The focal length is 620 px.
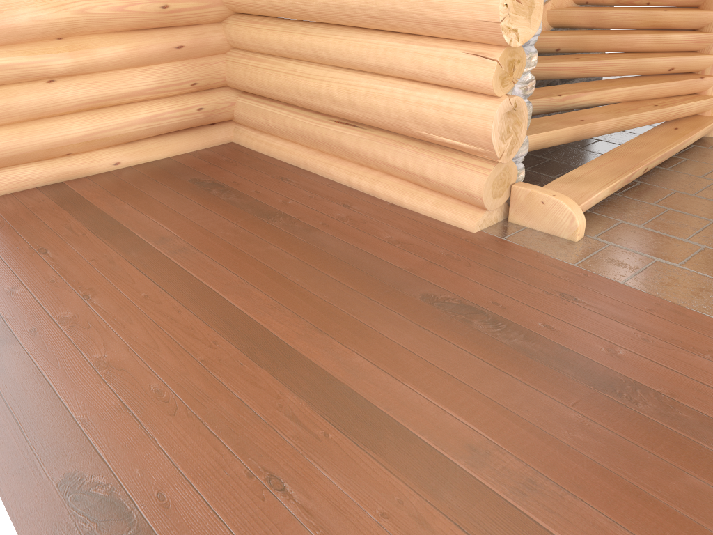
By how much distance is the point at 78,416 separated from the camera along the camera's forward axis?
260 cm

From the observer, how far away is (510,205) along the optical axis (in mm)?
4213

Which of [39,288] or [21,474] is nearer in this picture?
[21,474]

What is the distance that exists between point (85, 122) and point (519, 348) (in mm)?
4101

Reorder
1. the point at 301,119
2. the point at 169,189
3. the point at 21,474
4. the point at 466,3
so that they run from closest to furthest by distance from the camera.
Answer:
the point at 21,474, the point at 466,3, the point at 169,189, the point at 301,119

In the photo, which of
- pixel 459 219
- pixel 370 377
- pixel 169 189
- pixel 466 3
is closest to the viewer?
pixel 370 377

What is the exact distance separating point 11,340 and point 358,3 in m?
2.98

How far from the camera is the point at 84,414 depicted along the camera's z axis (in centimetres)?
261

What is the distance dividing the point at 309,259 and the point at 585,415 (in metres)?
1.91

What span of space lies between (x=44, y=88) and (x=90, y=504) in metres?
3.85

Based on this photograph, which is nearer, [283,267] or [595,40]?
[283,267]

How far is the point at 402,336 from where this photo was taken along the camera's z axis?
3075mm

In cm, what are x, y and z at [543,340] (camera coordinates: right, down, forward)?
(91, 36, 301)

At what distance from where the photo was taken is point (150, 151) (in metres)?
5.63

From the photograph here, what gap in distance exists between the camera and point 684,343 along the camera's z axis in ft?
9.72

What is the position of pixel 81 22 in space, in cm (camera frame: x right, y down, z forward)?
(-216, -192, 485)

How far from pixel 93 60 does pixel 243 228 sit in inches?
83.0

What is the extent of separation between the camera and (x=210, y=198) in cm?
480

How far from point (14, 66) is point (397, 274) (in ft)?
11.2

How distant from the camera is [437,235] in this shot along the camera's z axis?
4100 mm

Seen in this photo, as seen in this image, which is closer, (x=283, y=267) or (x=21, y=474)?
(x=21, y=474)

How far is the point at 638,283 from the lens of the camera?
3.48 m

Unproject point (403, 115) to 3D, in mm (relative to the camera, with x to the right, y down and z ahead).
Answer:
(325, -1048, 4271)
